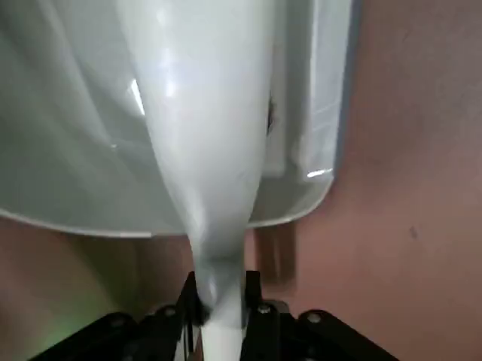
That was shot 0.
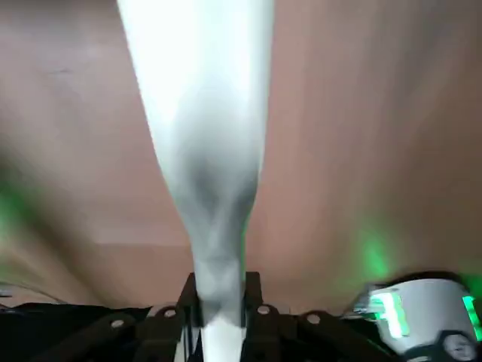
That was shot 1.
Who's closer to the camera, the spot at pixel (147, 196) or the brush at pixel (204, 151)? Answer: the brush at pixel (204, 151)
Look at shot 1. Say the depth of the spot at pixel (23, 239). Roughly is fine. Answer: 20 inches
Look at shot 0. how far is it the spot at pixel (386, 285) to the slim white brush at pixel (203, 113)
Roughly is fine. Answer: 8 inches
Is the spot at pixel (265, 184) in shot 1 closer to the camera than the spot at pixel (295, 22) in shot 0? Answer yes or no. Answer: no
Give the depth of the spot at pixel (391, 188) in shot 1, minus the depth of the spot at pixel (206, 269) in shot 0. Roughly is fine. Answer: 10 inches
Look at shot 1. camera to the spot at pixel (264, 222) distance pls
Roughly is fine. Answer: 17 inches
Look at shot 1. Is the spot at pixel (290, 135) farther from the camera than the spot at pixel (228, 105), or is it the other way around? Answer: the spot at pixel (290, 135)
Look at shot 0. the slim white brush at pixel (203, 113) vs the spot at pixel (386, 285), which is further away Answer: the spot at pixel (386, 285)
